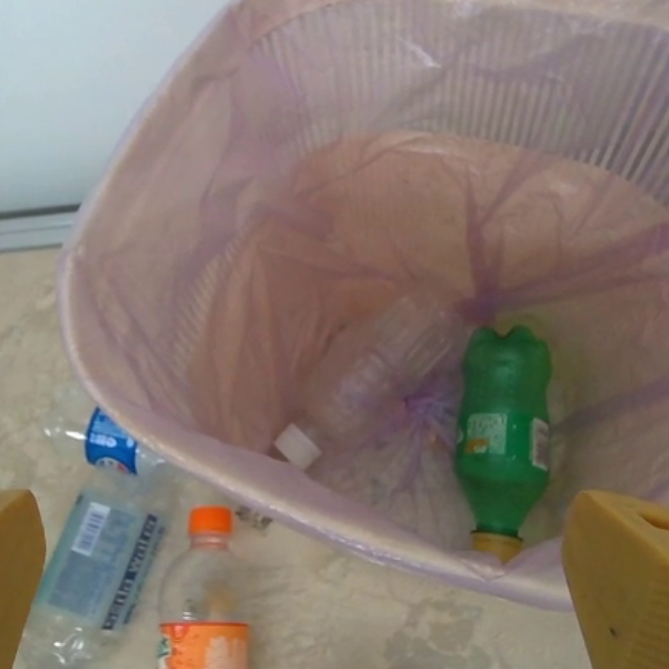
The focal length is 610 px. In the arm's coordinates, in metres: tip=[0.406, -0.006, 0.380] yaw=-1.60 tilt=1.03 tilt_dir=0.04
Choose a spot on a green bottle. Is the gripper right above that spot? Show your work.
Green bottle: pixel (502, 428)
Where the gripper would land: (367, 641)
Gap right in the image ≈ 0.097 m
Gap up in the image ≈ 0.119 m
Image right, in the arm's axes = (cos(yaw), sin(yaw)) = (cos(-1.60), sin(-1.60)) = (-0.029, -1.000)
Image up, in the arm's axes = (-sin(yaw), cos(yaw)) = (1.000, -0.029)
Move = gap right × image right + gap up × image up = 0.097 × (-0.029, -1.000) + 0.119 × (1.000, -0.029) = (0.116, -0.100) m
New position = tip + move = (0.406, -0.006) + (0.116, -0.100) = (0.522, -0.106) m
Length of the move = √(0.116² + (-0.100)²) = 0.153 m
Lined up (within 0.02 m)? 0.153 ≥ 0.02, so no
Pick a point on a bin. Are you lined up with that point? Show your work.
Bin: pixel (116, 183)
Where the gripper would land: (367, 641)
Gap right in the image ≈ -0.078 m
Gap up in the image ≈ 0.137 m
Image right, in the arm's axes = (cos(yaw), sin(yaw)) = (cos(-1.60), sin(-1.60)) = (-0.029, -1.000)
Image up, in the arm's axes = (-sin(yaw), cos(yaw)) = (1.000, -0.029)
Move = gap right × image right + gap up × image up = -0.078 × (-0.029, -1.000) + 0.137 × (1.000, -0.029) = (0.139, 0.074) m
New position = tip + move = (0.406, -0.006) + (0.139, 0.074) = (0.545, 0.068) m
Length of the move = √(0.139² + 0.074²) = 0.157 m
Lined up (within 0.02 m)? 0.157 ≥ 0.02, so no
